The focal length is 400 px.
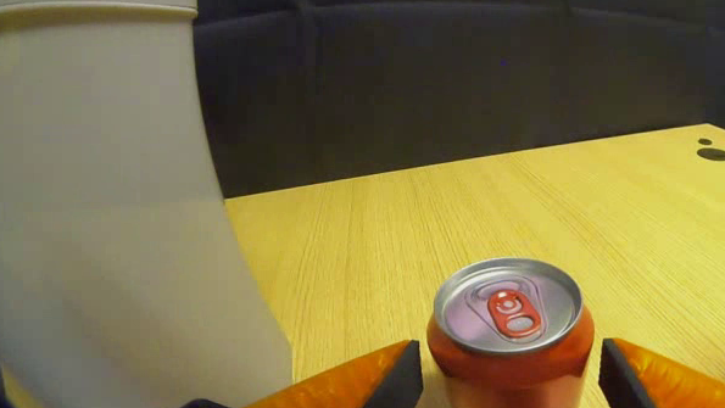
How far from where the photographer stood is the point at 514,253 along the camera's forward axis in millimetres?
315

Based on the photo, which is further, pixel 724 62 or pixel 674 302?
pixel 724 62

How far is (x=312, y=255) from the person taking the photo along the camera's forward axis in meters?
0.385

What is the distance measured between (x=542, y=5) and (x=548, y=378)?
476mm

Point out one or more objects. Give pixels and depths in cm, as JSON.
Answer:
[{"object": "pop can", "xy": [511, 356], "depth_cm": 10.4}]

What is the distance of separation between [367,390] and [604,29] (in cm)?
54.1

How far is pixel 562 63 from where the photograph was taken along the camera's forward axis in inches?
17.04

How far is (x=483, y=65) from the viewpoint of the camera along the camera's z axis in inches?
17.32

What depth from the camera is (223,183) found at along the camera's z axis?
20.96 inches

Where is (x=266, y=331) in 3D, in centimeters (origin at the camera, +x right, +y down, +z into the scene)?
(-6.6, 8.7, 22.8)

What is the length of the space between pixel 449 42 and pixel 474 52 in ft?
0.120

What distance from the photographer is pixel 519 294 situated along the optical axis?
4.83 inches

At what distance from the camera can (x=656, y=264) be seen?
24.8 centimetres

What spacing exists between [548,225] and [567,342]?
263 millimetres

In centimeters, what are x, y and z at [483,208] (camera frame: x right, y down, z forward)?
(12.6, 0.6, 39.5)

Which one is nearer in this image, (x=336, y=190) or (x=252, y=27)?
(x=252, y=27)

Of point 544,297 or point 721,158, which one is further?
point 721,158

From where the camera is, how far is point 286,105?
47.1 centimetres
